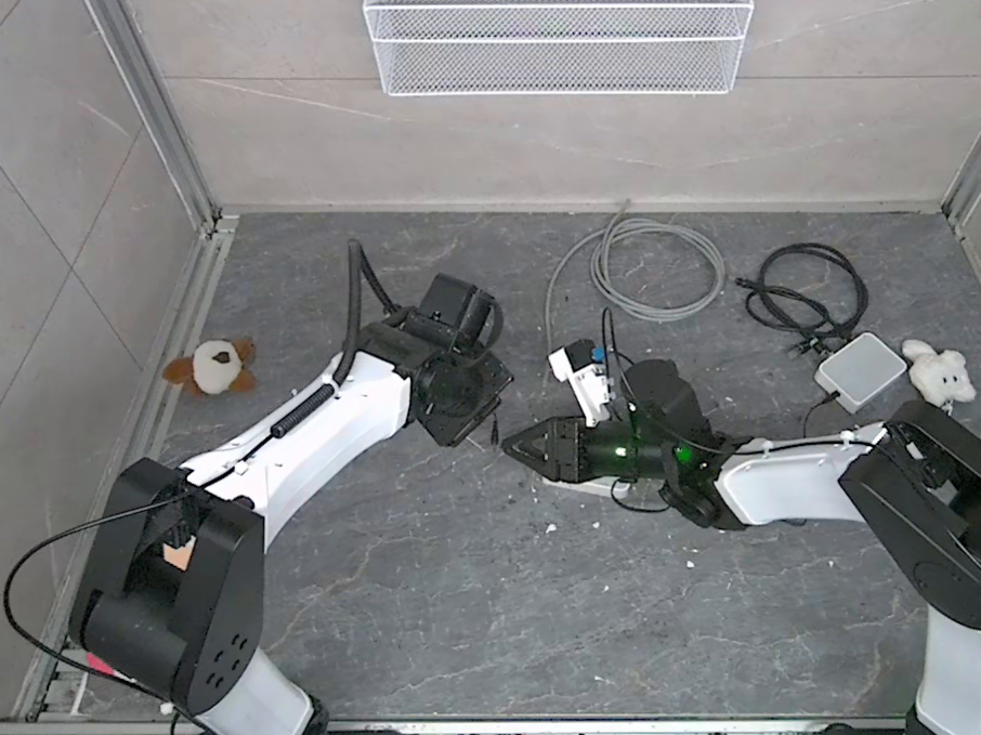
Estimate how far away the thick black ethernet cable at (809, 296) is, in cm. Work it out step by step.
True size ≈ 17.0 cm
Edge pixels: (768, 254), (850, 337)
Apparent size = √((850 − 768)² + (337 − 254)²) = 117 px
Focal length ≈ 790 px
Distance from the camera = focal length × true size / apparent size = 790 × 17.0 / 117 = 114.8 cm
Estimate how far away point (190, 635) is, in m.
0.442
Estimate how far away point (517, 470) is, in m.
0.954
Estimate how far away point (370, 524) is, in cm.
91.3
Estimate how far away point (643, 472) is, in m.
0.792
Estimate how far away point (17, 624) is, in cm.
44.7
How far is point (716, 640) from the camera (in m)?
0.832
